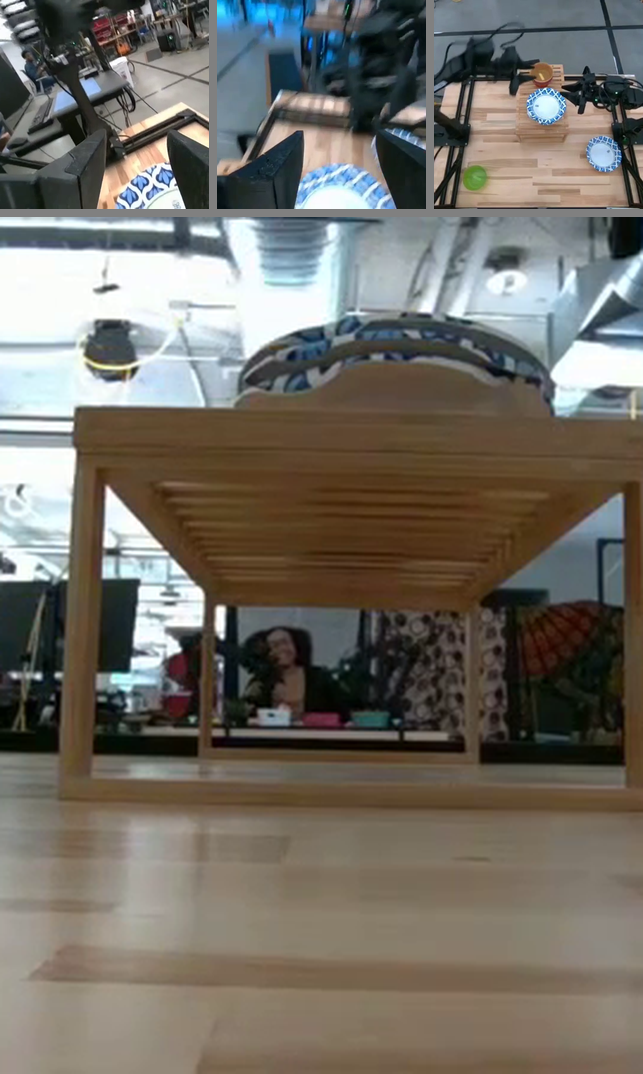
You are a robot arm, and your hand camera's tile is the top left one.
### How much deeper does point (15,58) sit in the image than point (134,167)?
14.8 feet.

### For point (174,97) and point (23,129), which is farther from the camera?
Point (174,97).

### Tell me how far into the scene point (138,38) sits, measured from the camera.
20.0 feet.

